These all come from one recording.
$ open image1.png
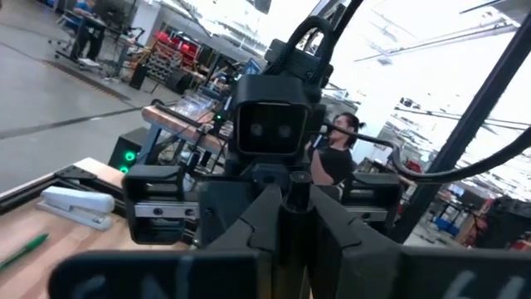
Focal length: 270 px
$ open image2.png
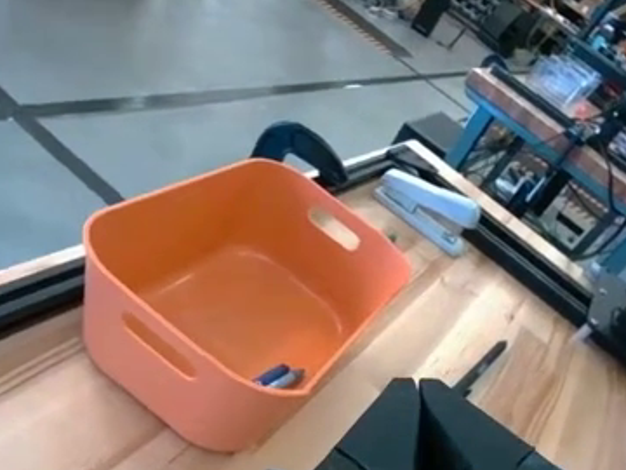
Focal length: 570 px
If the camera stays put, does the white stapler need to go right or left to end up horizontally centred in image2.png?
left
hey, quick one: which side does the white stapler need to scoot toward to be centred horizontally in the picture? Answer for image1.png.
right
